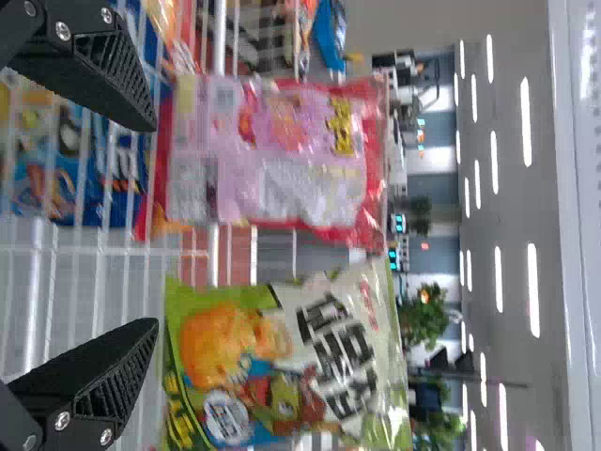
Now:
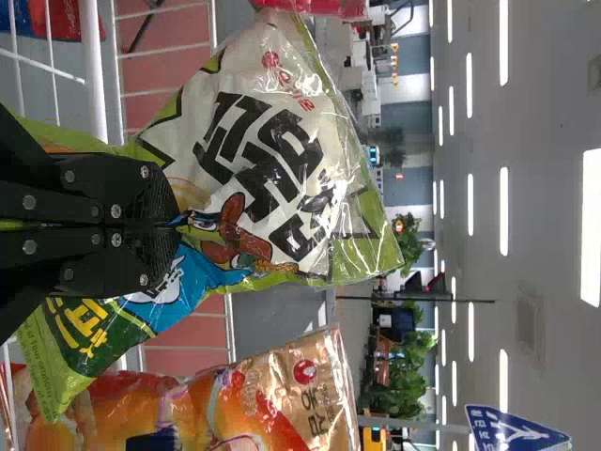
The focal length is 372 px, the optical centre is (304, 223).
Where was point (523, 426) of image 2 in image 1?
out of view
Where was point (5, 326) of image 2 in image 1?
on the gripper
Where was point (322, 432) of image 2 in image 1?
out of view
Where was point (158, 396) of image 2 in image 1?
out of view
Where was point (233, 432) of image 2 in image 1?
out of view
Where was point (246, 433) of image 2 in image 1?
out of view
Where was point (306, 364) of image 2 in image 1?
out of view
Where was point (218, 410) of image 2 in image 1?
out of view
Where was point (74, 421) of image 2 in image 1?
out of view
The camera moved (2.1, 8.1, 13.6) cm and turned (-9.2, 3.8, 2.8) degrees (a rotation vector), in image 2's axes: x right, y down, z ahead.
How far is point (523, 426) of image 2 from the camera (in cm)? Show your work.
Same point in image 1: out of view, so can't triangulate
Depth: about 190.6 cm
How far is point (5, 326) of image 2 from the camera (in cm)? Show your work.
Same point in image 1: it moves with the camera, so can't triangulate
Depth: about 9.8 cm
